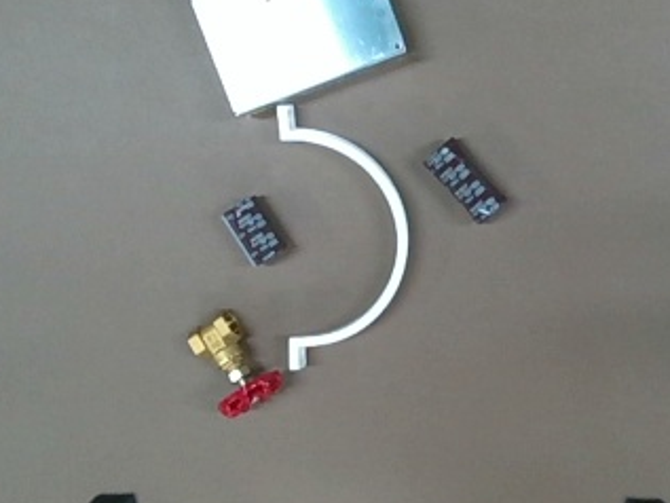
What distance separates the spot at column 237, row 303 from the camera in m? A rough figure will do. Approximately 0.65 metres
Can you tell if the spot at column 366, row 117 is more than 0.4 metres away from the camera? Yes
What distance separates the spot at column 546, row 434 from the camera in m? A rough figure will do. Approximately 0.63 metres
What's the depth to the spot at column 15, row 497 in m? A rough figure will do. Approximately 0.70 metres
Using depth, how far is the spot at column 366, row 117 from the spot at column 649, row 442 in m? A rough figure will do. Approximately 0.33 metres
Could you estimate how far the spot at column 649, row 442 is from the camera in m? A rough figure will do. Approximately 0.62 metres
